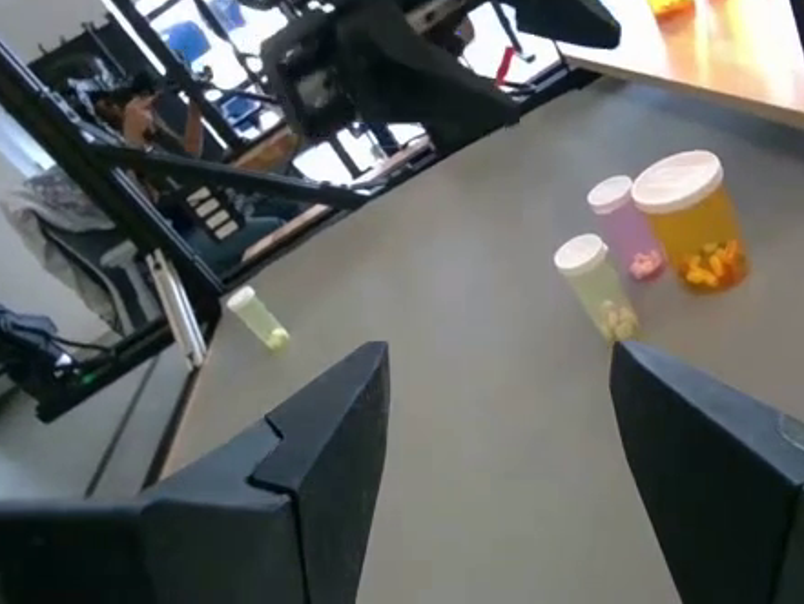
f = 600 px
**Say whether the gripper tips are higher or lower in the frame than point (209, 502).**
higher

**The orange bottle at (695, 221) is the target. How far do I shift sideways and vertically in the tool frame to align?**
right 0.104m, down 0.021m

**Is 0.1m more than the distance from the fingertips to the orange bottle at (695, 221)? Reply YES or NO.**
NO

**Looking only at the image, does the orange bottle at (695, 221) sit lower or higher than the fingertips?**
higher

